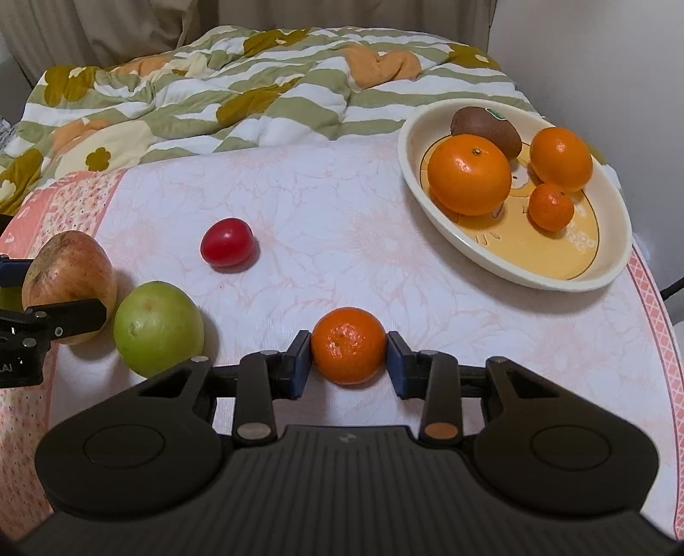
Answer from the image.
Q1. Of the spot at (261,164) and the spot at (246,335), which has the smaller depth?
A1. spot at (246,335)

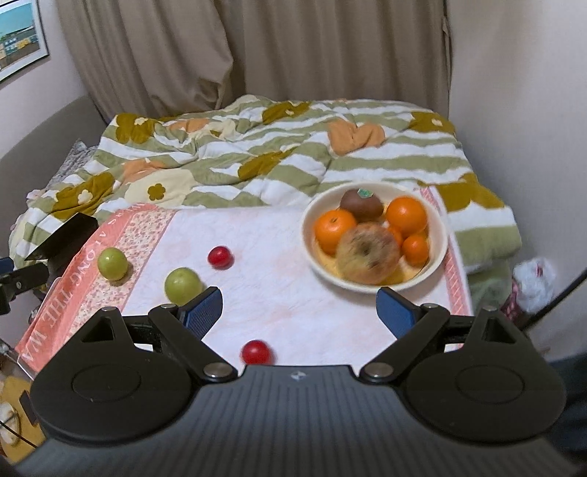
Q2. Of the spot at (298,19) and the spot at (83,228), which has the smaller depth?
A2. spot at (83,228)

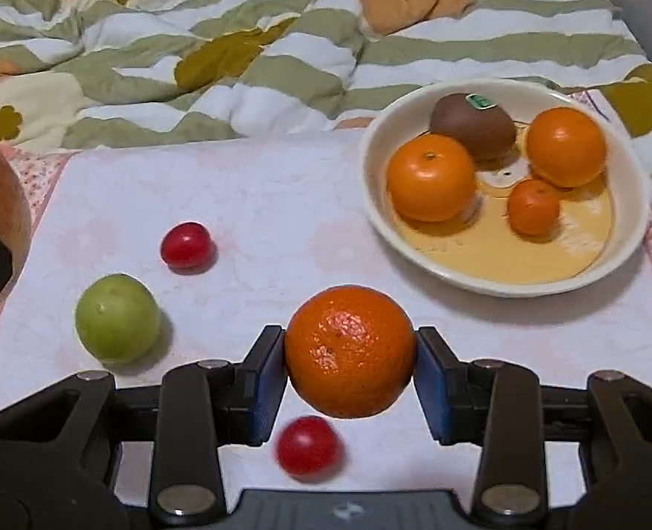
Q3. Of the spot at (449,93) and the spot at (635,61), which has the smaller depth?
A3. spot at (449,93)

